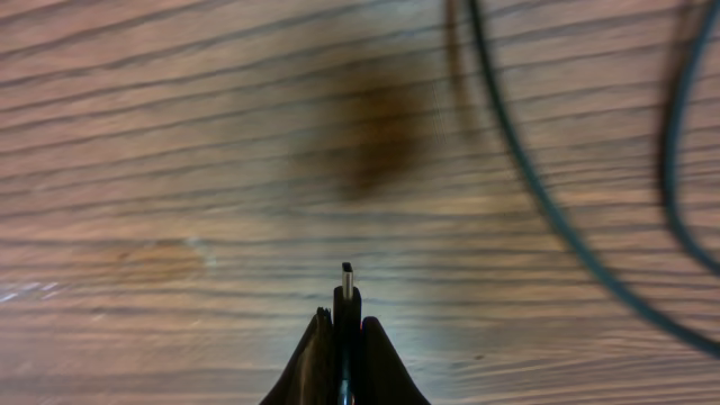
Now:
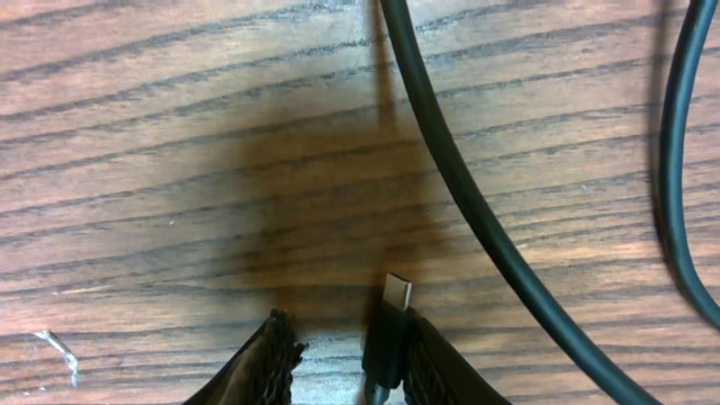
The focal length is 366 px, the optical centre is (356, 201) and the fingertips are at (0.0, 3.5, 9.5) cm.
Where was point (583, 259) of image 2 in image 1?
[595, 201]
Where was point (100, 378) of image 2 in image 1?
[230, 273]
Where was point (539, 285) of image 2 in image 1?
[560, 221]
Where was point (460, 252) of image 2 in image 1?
[505, 192]
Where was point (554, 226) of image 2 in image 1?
[577, 175]
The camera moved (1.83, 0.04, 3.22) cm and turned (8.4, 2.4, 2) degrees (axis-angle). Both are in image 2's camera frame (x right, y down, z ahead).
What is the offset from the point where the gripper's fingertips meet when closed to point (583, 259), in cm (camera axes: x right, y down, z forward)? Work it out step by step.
Same point in image 1: (595, 201)
Lens distortion: small
With the camera's turn undone = (595, 201) rotated by (-8.4, -2.4, -2) degrees = (576, 246)
Parallax in y = 246 - 259 = -13 px
Pixels from centre = 246 - 201 = 45 px
Depth = (focal length * move down - pixels from centre * move ahead) / parallax = (366 * 0.04 - 45 * 3.22) / (-13) = (14.64 - 144.9) / (-13) = -130.26 / (-13) = 10.0 cm
Right of the camera = (x - centre x) * depth / focal length = (583 - 356) * 10.0 / 366 = 6.2 cm
Down from the camera = (y - centre y) * depth / focal length = (259 - 201) * 10.0 / 366 = 1.6 cm
From the fingertips = (right, down, depth) - fingertips = (6.2, 1.6, 10.0) - (0.0, 3.5, 9.5) = (6.2, -1.9, 0.5) cm
Between the fingers? no
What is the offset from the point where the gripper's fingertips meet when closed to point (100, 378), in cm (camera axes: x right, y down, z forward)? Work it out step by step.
Same point in image 1: (230, 273)
Lens distortion: small
With the camera's turn undone = (230, 273) rotated by (-8.4, -2.4, -2) degrees = (211, 337)
Parallax in x = 211 - 100 = 111 px
Pixels from centre = 211 - 356 = -145 px
Depth = (focal length * move right - pixels from centre * move ahead) / parallax = (366 * 1.83 - (-145) * 3.22) / 111 = (669.78 - (-466.9)) / 111 = 1136.68 / 111 = 10.2 cm
Right of the camera: about -7.2 cm
Down from the camera: about 5.1 cm
From the fingertips = (right, down, depth) - fingertips = (-7.2, 5.1, 10.2) - (0.0, 3.5, 9.5) = (-7.2, 1.6, 0.7) cm
Between the fingers? no
